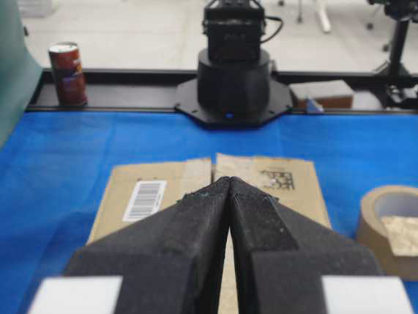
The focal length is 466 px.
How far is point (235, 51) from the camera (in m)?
0.751
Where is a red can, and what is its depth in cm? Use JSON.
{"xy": [68, 73], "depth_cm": 85.9}
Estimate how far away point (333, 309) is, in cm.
6.2
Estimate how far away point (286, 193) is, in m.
0.421
